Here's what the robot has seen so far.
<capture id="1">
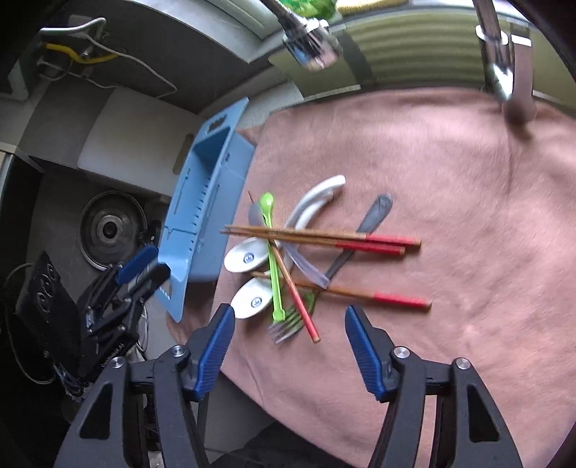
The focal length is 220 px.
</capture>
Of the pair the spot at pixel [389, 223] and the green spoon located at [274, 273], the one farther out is the green spoon located at [274, 273].
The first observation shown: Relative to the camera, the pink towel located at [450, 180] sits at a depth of 14.4 cm.
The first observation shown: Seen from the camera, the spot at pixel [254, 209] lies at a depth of 28.5 cm.
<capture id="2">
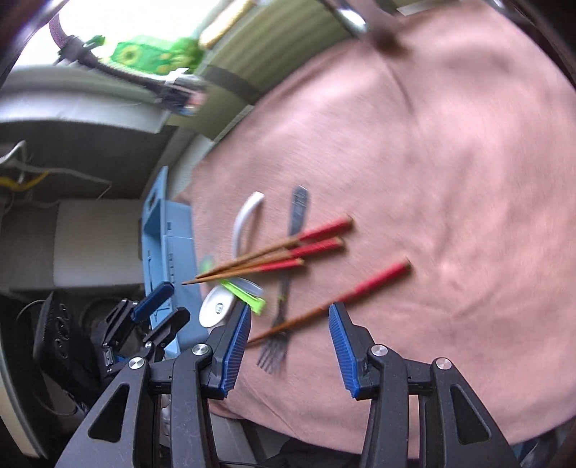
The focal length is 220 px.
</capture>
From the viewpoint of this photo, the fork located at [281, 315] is 20.5 cm away.
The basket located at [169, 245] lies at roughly 31.1 cm from the camera.
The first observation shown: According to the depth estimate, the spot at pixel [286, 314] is 22.4 cm from the camera.
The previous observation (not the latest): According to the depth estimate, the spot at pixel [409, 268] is 15.9 cm from the camera.
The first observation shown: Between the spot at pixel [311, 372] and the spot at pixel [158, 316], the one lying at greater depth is the spot at pixel [158, 316].
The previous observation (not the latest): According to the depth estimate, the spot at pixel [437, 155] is 15.2 cm from the camera.
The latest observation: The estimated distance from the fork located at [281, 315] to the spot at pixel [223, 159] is 22.3 cm.
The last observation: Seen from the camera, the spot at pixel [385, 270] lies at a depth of 14.2 cm.
